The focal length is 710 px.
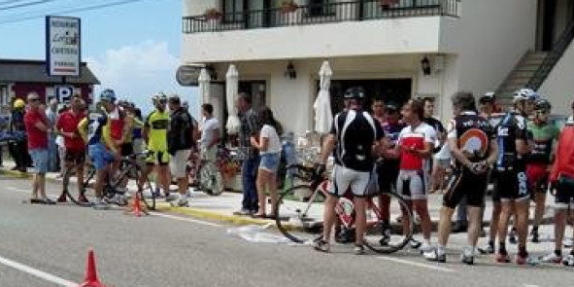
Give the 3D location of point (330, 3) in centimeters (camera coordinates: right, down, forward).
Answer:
(135, -433, 2206)

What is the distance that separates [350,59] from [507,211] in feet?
44.4

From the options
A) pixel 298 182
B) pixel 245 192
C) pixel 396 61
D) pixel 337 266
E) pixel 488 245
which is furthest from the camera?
pixel 396 61

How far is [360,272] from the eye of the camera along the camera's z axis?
7839 mm

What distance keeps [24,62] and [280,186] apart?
2368 cm

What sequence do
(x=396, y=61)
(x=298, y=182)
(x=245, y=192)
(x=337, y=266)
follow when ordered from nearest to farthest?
(x=337, y=266) < (x=245, y=192) < (x=298, y=182) < (x=396, y=61)

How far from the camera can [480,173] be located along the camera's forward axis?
830cm

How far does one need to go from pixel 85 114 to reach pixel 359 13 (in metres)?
11.0

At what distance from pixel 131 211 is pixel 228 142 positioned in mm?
8769

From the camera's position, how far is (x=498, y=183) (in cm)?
869

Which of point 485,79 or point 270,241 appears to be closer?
point 270,241

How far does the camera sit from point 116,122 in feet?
40.6

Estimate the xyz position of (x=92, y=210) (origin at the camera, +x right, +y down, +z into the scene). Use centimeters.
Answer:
(-339, 117, 1219)

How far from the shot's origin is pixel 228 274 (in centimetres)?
751

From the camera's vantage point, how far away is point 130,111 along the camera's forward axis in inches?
540

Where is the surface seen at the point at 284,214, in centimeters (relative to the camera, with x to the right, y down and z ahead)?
(-5, 114, 1132)

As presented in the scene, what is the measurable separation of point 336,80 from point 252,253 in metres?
14.3

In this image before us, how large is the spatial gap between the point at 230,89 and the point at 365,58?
4.18 meters

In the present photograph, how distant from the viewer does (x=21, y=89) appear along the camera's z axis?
30.5 metres

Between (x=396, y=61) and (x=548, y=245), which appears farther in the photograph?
(x=396, y=61)

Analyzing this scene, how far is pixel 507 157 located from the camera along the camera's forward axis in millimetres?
8553

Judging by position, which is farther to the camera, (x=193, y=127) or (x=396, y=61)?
(x=396, y=61)

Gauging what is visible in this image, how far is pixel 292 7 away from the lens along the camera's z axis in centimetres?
2240
